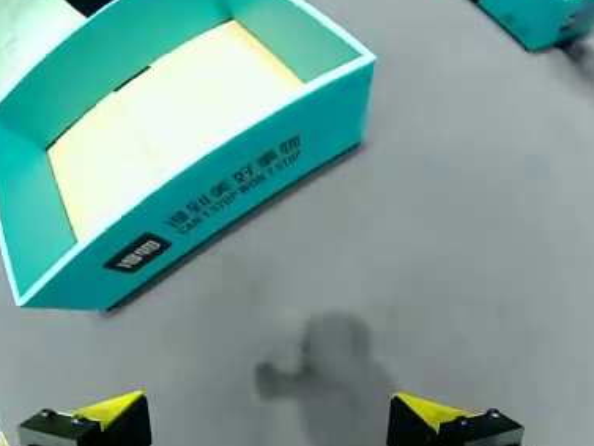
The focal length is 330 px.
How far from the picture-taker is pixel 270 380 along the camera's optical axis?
312mm

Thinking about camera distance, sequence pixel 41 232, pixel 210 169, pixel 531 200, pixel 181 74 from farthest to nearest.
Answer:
pixel 181 74 > pixel 531 200 > pixel 41 232 > pixel 210 169

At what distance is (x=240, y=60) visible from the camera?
0.418 m

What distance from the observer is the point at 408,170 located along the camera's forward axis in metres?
0.362

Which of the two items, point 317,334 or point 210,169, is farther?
point 317,334

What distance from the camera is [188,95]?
16.07 inches

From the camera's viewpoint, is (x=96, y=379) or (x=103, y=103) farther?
(x=103, y=103)

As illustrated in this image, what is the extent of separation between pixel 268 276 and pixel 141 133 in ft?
0.845

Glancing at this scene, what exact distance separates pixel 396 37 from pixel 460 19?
0.145 m

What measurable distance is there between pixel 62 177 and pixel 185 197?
29.1cm

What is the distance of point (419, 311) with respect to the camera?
12.56 inches

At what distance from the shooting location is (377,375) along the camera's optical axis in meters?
0.305

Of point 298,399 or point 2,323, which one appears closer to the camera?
point 298,399

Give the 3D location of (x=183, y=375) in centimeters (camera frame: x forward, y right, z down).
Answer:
(31.9, -12.4, 16.2)

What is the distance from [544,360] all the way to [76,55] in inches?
27.27

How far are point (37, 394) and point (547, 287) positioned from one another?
698 mm

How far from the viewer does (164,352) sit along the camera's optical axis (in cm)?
32.7

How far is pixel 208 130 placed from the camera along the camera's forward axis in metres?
0.390

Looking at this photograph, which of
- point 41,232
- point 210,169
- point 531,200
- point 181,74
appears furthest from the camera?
point 181,74

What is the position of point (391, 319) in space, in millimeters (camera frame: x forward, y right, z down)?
(320, 97, 95)

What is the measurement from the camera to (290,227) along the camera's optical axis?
0.354 metres

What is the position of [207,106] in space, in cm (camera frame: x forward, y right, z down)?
(40.0, -11.2, -15.3)

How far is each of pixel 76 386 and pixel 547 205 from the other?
25.61 inches
